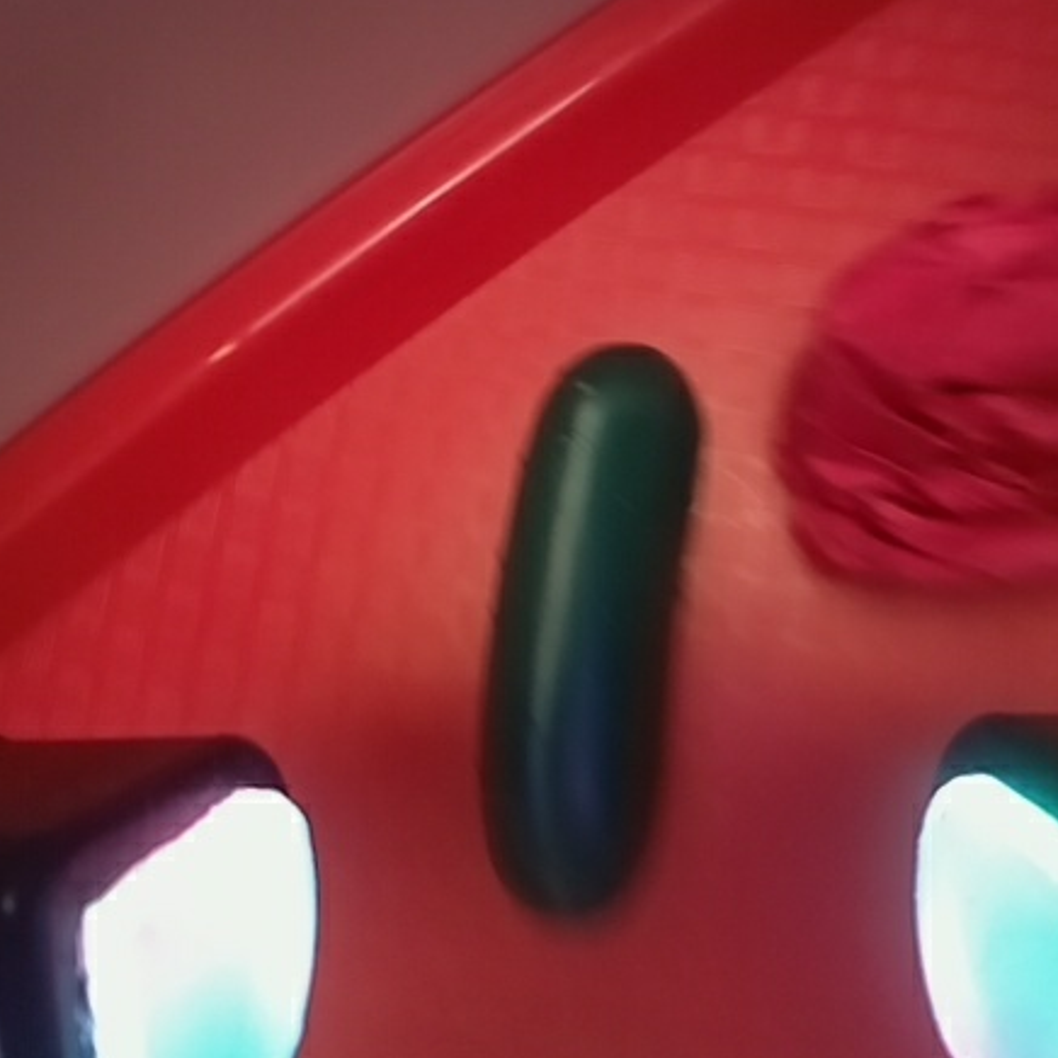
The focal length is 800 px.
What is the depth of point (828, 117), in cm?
12.7
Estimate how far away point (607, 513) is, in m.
0.11
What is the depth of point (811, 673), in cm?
12.0
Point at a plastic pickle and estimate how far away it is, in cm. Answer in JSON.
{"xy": [588, 636], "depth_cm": 11.0}
